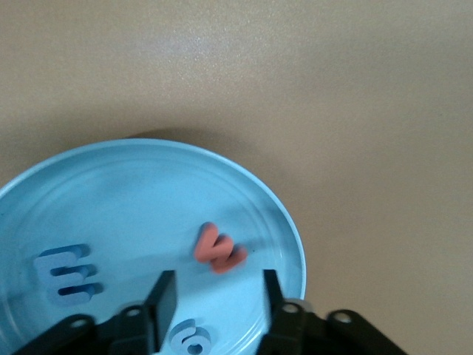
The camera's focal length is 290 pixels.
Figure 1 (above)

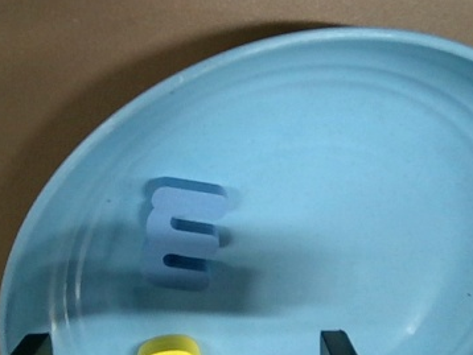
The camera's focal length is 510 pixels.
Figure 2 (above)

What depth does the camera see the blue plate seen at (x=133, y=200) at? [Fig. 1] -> 6.7 inches
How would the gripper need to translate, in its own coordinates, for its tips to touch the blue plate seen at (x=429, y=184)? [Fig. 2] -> right by 3.3 inches, up by 1.9 inches and forward by 0.6 inches
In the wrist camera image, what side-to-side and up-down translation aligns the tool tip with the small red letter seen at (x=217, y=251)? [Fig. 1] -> left by 0.1 inches and up by 0.4 inches
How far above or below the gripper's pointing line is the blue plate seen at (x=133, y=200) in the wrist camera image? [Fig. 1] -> up by 1.8 inches
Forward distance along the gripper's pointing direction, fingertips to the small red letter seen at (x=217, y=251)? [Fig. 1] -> 0.8 inches
